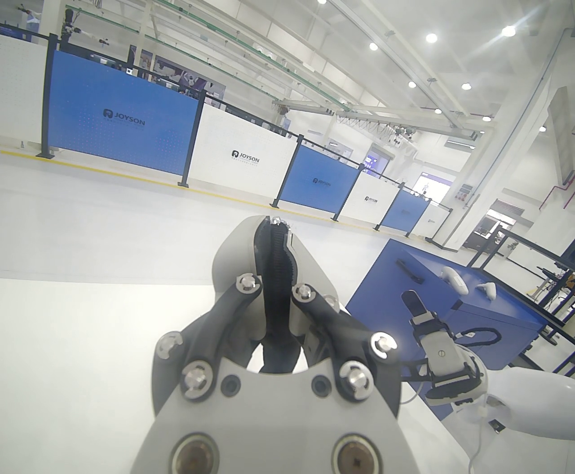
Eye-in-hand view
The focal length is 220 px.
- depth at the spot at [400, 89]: 16.7 feet.
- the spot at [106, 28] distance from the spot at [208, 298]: 21.6 feet.
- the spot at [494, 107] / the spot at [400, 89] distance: 7.0 feet.
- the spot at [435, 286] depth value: 2.4 feet.
